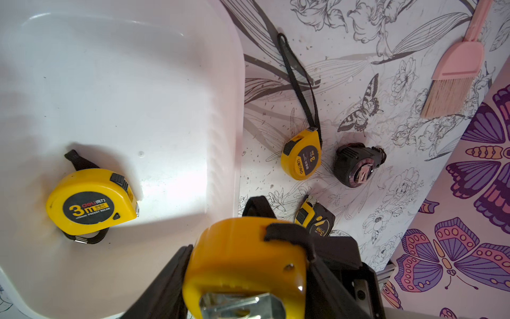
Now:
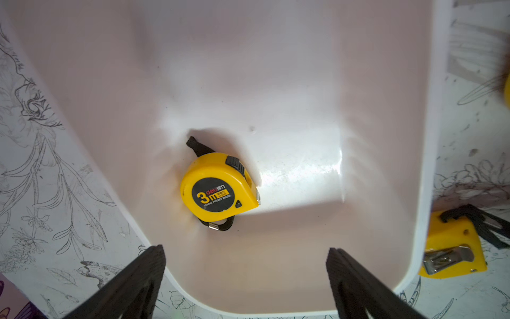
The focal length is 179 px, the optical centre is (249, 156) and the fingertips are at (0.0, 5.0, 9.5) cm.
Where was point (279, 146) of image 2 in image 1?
[163, 169]
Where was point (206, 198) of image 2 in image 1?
[80, 211]
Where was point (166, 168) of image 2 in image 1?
[31, 178]
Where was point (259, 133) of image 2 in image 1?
[147, 158]
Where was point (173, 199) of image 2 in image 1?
[34, 211]
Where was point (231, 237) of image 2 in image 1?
[100, 250]
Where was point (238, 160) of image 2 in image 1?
[123, 178]
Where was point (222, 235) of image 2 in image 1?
[89, 248]
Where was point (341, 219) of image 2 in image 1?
[202, 226]
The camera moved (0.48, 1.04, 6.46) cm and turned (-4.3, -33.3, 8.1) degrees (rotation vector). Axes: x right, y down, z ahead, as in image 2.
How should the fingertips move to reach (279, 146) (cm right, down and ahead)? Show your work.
Same point in image 1: (163, 169)
Lens distortion: small, but non-square pixels can throw off triangulation
Depth ≈ 14.9 cm
Right of the camera = (x - centre x) · depth / focal length = (279 - 249) · 14.9 / 179 = 2.5 cm
Down from the camera = (y - centre y) · depth / focal length = (146 - 156) · 14.9 / 179 = -0.8 cm
Offset = (right, down, depth) - fingertips = (2.5, -0.8, 14.9) - (0.0, 5.0, 9.5) = (2.5, -5.8, 5.4) cm
Would the fingertips close on that exact spot? no
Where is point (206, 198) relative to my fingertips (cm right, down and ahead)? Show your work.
Same point in image 1: (80, 211)
Lens distortion: small
With the camera's turn undone = (80, 211) rotated by (4.3, 33.3, -8.1) degrees = (224, 195)
Parallax in x = 224 - 206 = 18 px
Pixels from centre = 224 - 249 = -25 px
Depth = (focal length · move right - pixels from centre · move ahead) / parallax = (179 · 0.48 - (-25) · 6.46) / 18 = (85.92 - (-161.5)) / 18 = 247.42 / 18 = 13.7 cm
Right of the camera ≈ -3.3 cm
Down from the camera ≈ 3.0 cm
Offset = (right, down, depth) - fingertips = (-3.3, 3.0, 13.7) - (0.0, 5.0, 9.5) = (-3.3, -2.0, 4.2) cm
Would the fingertips close on that exact spot? no
